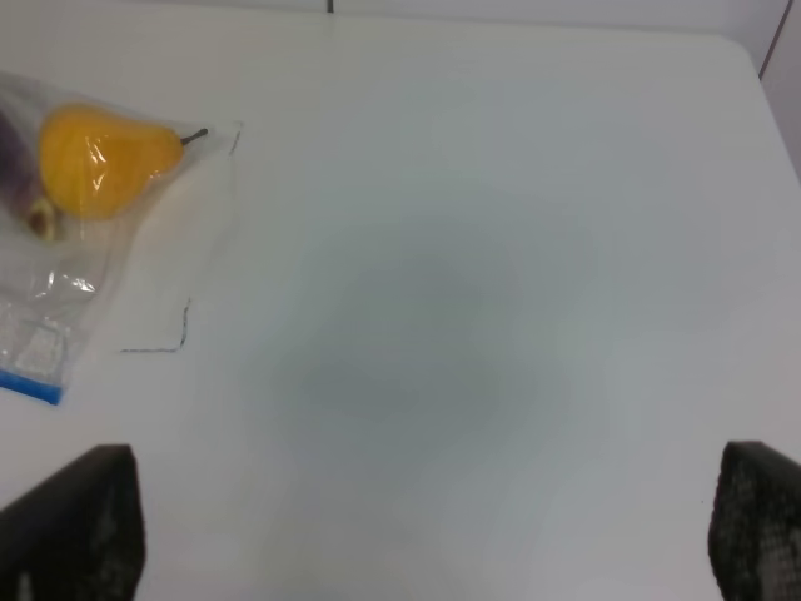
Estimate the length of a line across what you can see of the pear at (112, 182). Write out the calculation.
Actual span ≈ 7.1 cm
Edge pixels: (105, 218), (126, 118)
Span in the image = √((126 − 105)² + (218 − 118)²) = 102 px
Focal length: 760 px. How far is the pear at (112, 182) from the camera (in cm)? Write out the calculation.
Depth = focal length × actual span / span in the image = 760 × 7.1 / 102 = 52.9 cm
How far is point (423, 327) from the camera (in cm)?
48.2
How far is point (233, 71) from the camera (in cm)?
66.2
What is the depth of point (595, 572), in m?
0.382
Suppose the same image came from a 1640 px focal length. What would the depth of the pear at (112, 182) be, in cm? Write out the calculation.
Depth = focal length × actual span / span in the image = 1640 × 7.1 / 102 = 114.2 cm
